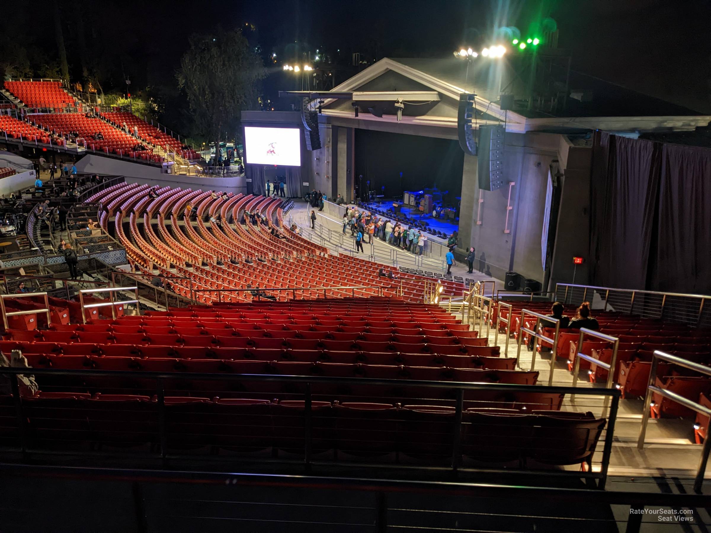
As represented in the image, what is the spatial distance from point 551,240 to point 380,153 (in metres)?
19.8

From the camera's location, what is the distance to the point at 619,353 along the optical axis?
5.70 meters

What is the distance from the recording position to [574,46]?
66.0 ft

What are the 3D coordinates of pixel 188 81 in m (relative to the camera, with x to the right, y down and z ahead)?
(-12.33, -13.67, 35.84)

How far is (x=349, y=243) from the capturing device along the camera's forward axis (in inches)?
965

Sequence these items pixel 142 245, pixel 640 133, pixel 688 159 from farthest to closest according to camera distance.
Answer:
pixel 142 245
pixel 640 133
pixel 688 159

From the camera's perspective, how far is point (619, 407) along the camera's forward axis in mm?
4996

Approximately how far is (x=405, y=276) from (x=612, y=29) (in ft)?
42.1

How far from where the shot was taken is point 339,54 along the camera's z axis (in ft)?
141

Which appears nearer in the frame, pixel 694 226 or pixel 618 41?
pixel 694 226

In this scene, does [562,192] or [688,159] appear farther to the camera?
[562,192]

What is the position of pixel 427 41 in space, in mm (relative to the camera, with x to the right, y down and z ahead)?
(5608, -17421, 37500)

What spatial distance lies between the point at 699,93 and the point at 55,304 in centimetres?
2041

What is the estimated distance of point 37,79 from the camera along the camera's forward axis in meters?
36.5

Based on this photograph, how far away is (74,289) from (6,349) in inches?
305

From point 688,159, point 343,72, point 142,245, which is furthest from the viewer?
point 343,72

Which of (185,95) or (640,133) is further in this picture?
(185,95)

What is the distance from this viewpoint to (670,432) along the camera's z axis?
4.34 m

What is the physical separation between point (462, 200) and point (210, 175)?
64.4 feet

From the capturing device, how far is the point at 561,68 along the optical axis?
16.3 m

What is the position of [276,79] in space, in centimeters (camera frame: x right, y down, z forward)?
(-712, -1695, 4381)

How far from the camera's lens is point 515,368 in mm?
6160

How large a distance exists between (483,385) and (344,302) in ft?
27.2
